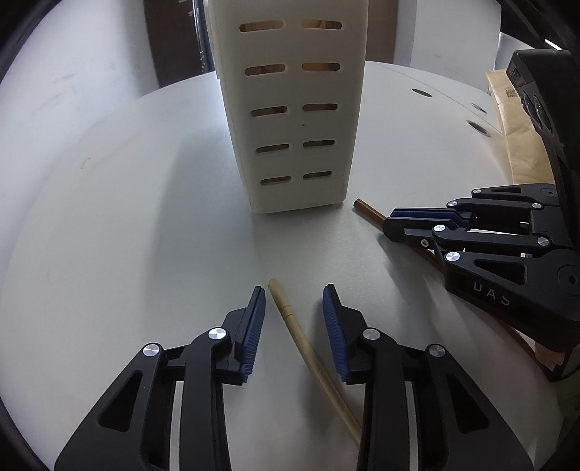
the surface at (188, 258) camera distance (centimetres): 14.8
the pale bamboo chopstick located at (290, 322) depth from viewpoint (centimetres): 11.9
the cream slotted plastic utensil holder located at (293, 108) camera depth (centimetres): 10.3
camera depth of the surface at (307, 344) (centimetres): 11.2
the surface at (218, 148) to the white table located at (127, 236) depth separation (centimetres): 6.7
